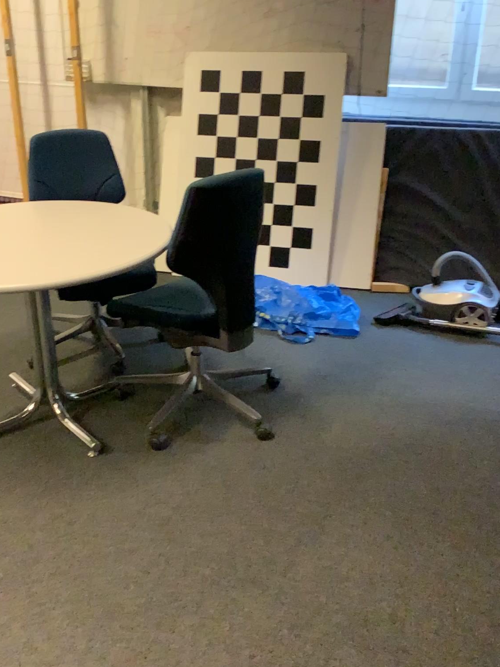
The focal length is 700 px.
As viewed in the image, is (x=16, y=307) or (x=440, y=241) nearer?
(x=16, y=307)

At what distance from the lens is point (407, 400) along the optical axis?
9.49 ft

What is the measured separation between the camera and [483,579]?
6.63 feet

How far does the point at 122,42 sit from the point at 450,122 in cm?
198

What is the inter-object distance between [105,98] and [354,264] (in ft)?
6.14

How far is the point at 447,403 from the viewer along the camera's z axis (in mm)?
2875

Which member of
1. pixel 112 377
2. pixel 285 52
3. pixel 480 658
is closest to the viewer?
pixel 480 658

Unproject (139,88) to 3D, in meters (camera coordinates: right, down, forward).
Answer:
(-0.68, -1.49, 4.21)

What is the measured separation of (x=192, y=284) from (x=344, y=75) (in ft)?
5.74

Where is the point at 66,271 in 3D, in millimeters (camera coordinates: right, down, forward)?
(-550, -186, 2083)

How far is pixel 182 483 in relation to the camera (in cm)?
237

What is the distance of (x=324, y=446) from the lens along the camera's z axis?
2579 mm

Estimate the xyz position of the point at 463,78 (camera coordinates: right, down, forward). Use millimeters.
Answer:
(1266, -1505, 4135)

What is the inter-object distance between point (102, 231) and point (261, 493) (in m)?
1.06

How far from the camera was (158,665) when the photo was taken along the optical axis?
67.9 inches

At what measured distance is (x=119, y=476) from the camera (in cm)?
239

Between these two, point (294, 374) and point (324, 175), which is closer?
point (294, 374)

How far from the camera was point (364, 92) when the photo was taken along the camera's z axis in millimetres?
3774

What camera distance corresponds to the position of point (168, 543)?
2108 millimetres

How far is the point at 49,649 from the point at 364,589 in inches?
32.8

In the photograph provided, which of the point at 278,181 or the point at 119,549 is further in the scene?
the point at 278,181

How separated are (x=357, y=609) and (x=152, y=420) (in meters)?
1.10

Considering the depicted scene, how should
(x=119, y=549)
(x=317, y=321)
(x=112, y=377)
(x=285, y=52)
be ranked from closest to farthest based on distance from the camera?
(x=119, y=549) < (x=112, y=377) < (x=317, y=321) < (x=285, y=52)
